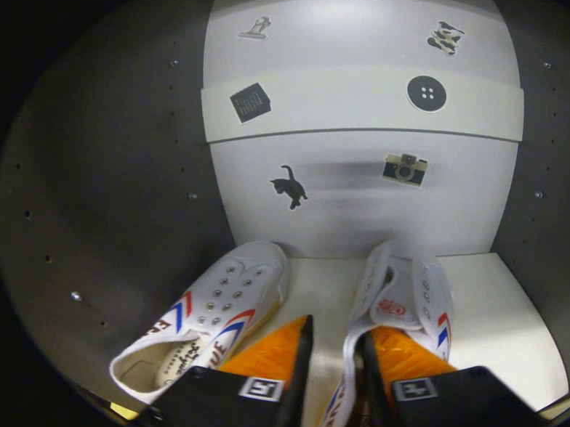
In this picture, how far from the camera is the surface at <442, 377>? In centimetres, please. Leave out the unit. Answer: 5.1
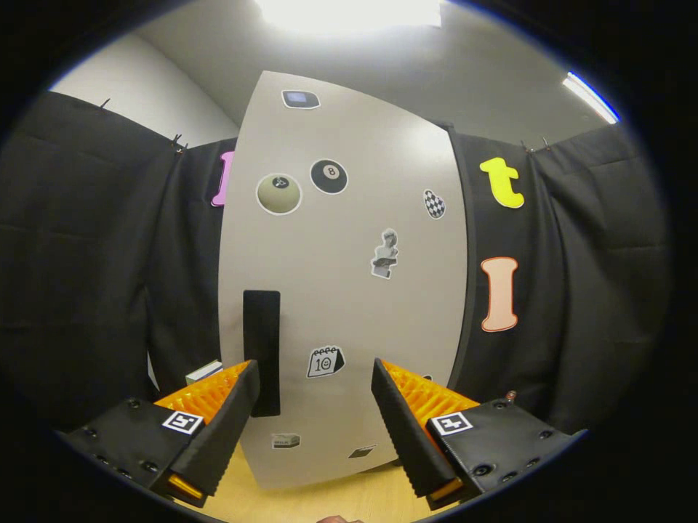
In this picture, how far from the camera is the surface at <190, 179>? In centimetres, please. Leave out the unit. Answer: 77.3
